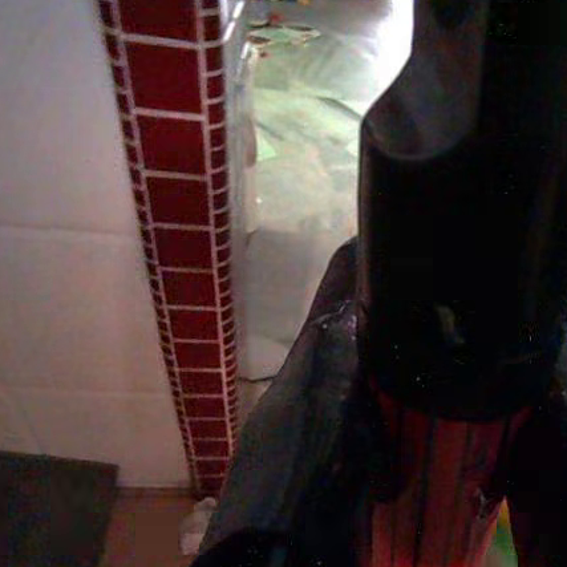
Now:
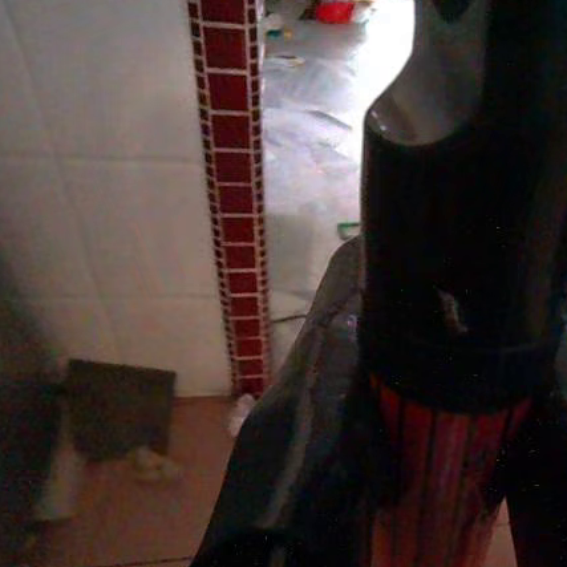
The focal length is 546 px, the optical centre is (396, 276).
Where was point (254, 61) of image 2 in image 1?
[215, 101]
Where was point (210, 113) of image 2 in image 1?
[146, 173]
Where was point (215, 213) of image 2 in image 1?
[161, 299]
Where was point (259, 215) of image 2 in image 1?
[225, 305]
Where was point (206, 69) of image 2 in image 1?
[135, 108]
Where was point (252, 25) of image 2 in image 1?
[213, 43]
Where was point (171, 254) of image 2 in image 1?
[101, 340]
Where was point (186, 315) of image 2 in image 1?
[126, 407]
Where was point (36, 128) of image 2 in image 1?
out of view
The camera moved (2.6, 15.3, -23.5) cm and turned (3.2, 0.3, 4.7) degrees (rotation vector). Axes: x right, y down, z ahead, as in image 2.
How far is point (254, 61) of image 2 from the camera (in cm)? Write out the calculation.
Match in image 1: (215, 101)
Lens distortion: small
Corrected for the turn = (215, 101) rotated by (-3.2, -0.3, -4.7) degrees = (202, 149)
Parallax in y = 149 - 61 = 88 px
Pixels from centre = 149 - 276 = -127 px
Depth = (focal length * move down - pixels from centre * move ahead) / parallax = (546 * 15.3 - (-127) * (-23.5)) / 88 = (8353.8 - 2984.5) / 88 = 5369.3 / 88 = 61.0 cm
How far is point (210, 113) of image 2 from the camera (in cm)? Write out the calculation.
Match in image 1: (146, 173)
Lens distortion: small
Corrected for the turn = (146, 173) rotated by (-3.2, -0.3, -4.7) degrees = (138, 225)
Parallax in y = 225 - 113 = 112 px
Pixels from centre = 225 - 276 = -51 px
Depth = (focal length * move down - pixels from centre * move ahead) / parallax = (546 * 15.3 - (-51) * (-23.5)) / 112 = (8353.8 - 1198.5) / 112 = 7155.3 / 112 = 63.9 cm
